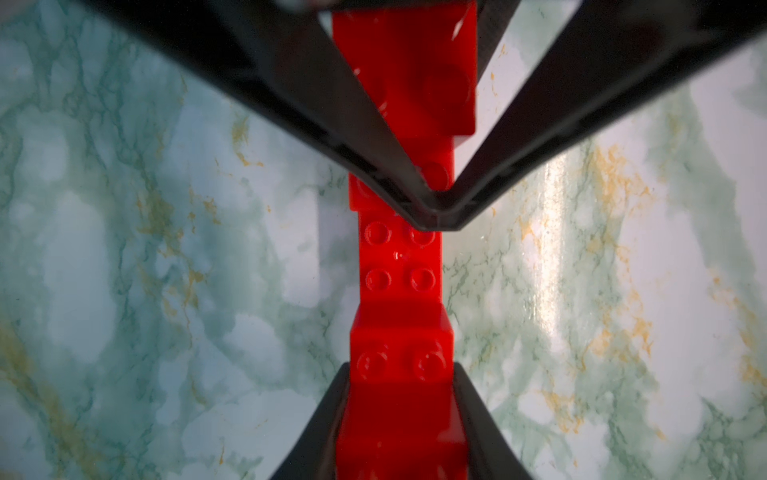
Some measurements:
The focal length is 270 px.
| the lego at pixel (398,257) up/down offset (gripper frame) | 1.5 in up |
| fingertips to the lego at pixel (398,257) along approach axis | 0.6 in |
